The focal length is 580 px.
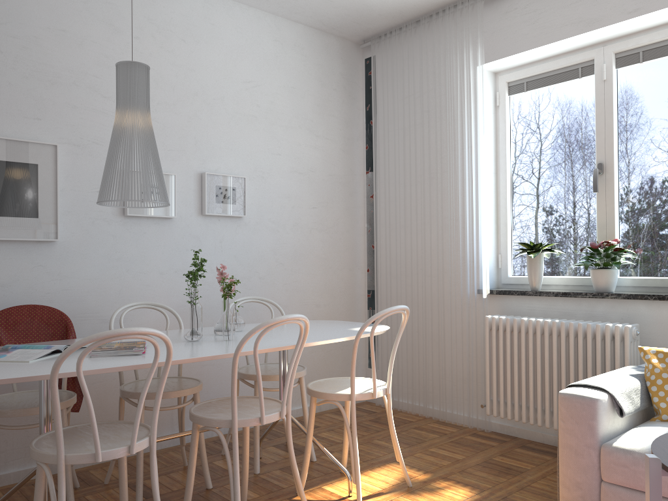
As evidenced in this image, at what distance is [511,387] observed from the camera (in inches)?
139

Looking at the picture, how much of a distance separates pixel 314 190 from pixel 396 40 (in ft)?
4.21

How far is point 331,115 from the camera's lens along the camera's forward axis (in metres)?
4.50

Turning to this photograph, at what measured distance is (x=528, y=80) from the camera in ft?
12.8

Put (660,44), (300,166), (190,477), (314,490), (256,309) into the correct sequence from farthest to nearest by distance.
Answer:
(300,166), (256,309), (660,44), (314,490), (190,477)

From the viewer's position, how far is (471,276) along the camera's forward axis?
387 cm

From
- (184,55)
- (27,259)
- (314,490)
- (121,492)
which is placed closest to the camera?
(121,492)

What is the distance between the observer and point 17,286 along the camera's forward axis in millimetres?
3021

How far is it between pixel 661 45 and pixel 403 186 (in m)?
1.82

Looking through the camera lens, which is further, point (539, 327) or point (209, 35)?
point (209, 35)

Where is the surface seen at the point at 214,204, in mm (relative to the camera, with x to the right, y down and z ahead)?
(-773, -365, 3758)

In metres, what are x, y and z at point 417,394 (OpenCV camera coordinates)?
(0.61, 0.99, 4.25)

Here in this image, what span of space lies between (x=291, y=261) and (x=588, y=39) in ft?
7.85

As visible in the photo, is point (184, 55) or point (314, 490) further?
point (184, 55)

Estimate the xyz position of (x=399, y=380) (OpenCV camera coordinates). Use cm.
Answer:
(49, 90, 435)

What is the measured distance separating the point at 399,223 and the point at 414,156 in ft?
1.66

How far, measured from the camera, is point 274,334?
2.84 meters

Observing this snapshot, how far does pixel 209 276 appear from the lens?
378 centimetres

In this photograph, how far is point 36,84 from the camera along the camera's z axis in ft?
10.2

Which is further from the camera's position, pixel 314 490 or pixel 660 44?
pixel 660 44

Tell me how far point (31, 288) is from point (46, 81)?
112cm

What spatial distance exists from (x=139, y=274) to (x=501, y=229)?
242cm

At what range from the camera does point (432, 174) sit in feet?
13.5
